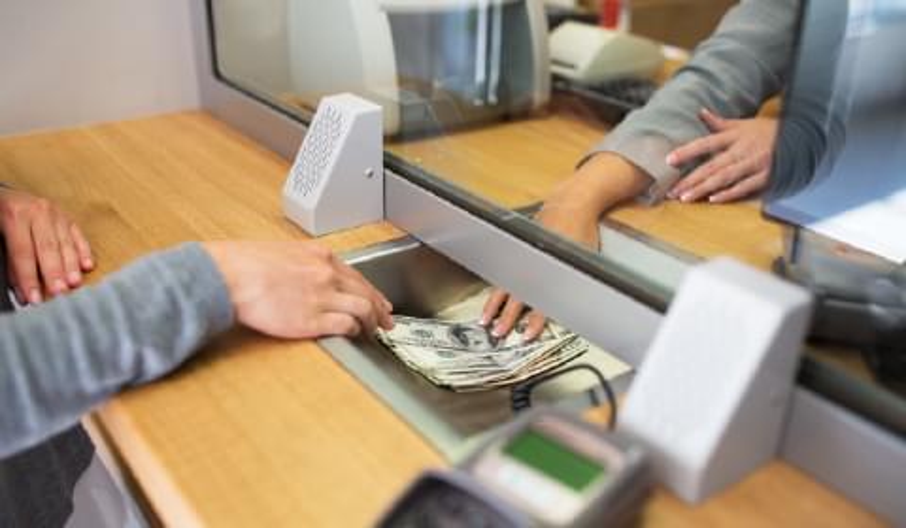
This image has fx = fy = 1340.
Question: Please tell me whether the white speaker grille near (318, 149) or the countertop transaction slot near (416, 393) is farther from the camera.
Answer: The white speaker grille is the farther one.

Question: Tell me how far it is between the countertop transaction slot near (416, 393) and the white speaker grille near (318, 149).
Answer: 312 millimetres or so.

